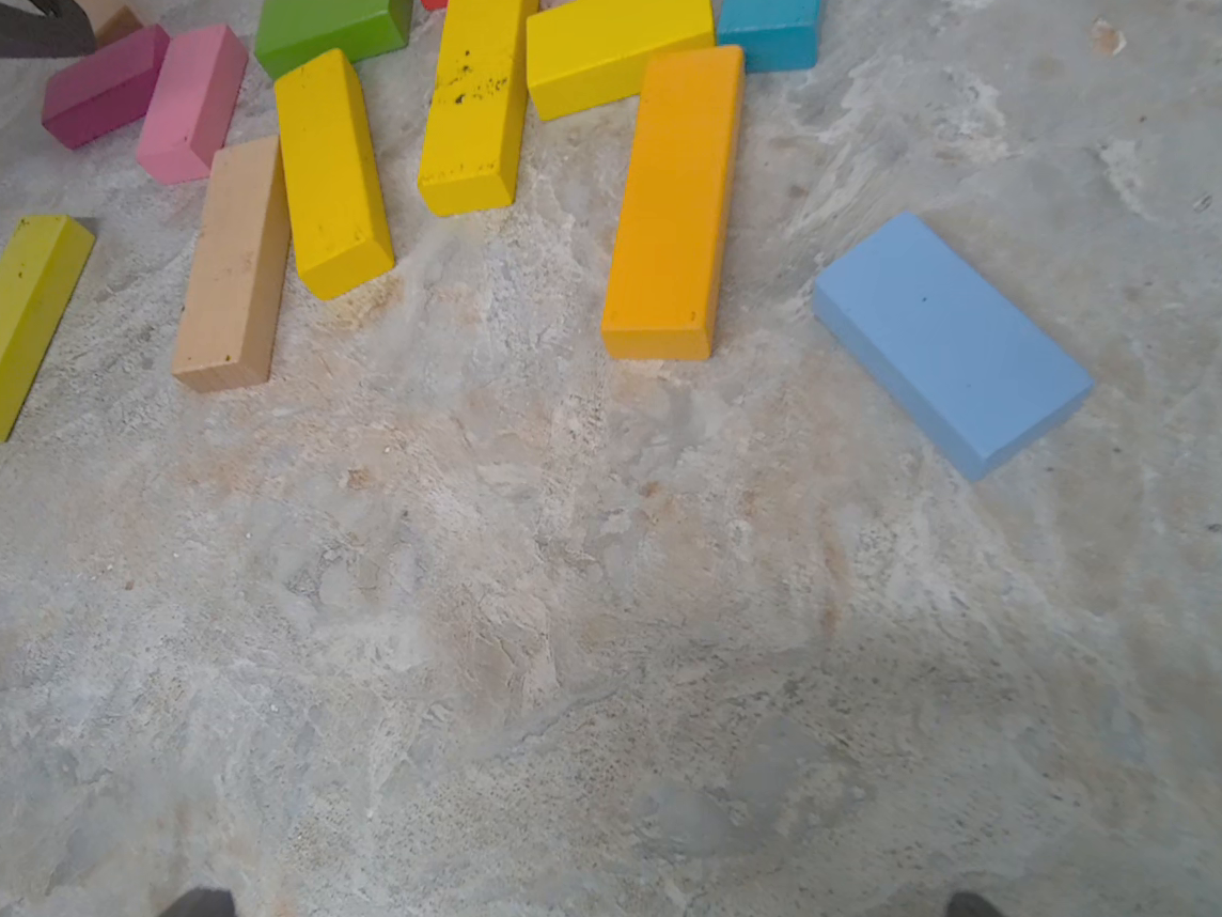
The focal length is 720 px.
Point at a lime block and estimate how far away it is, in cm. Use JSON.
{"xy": [10, 328], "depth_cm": 28.1}
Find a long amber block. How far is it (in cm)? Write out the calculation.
Location: (677, 200)
Opposite edges: (654, 359), (694, 50)
Apparent size = √((694 − 654)² + (359 − 50)²) = 312 px
True size ≈ 9.3 cm
Depth = focal length × true size ÷ apparent size = 720 × 9.3 ÷ 312 = 21.5 cm
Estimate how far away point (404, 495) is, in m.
0.221
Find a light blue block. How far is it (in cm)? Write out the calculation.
Location: (952, 343)
Opposite edges: (859, 244), (1037, 437)
Apparent size = √((1037 − 859)² + (437 − 244)²) = 263 px
True size ≈ 6.1 cm
Depth = focal length × true size ÷ apparent size = 720 × 6.1 ÷ 263 = 16.7 cm
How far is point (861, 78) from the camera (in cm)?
21.7
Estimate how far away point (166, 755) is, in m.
0.217
